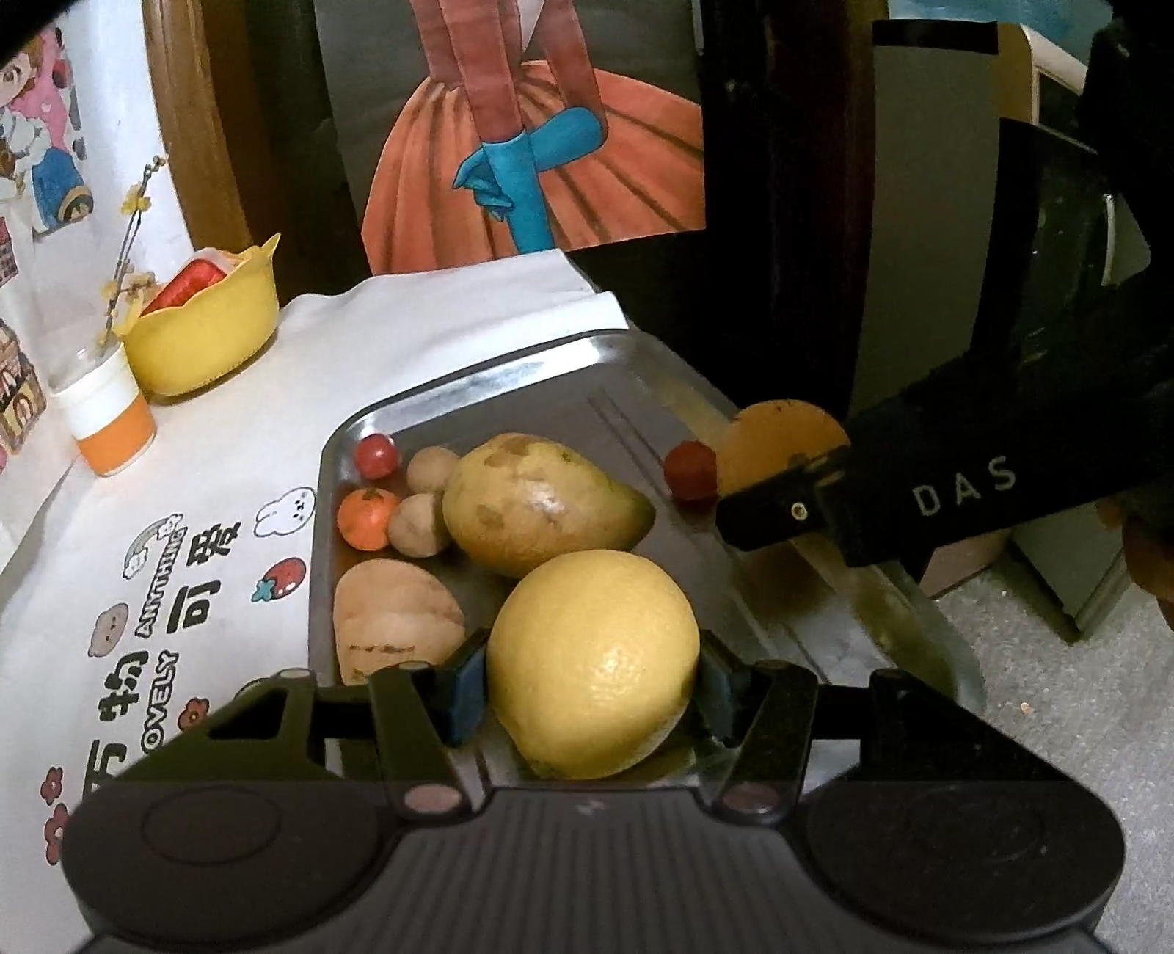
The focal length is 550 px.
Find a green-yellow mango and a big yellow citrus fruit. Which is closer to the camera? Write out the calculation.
Green-yellow mango: pixel (536, 503), depth ~ 17.7 cm
Big yellow citrus fruit: pixel (594, 660), depth ~ 11.5 cm
Depths: 11.5 < 17.7
Answer: big yellow citrus fruit
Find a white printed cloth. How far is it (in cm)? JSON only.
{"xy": [183, 528], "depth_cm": 26.5}
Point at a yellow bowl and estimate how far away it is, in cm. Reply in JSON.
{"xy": [209, 337], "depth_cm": 38.3}
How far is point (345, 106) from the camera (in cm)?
57.9
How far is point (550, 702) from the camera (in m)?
0.113
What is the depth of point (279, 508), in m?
0.267
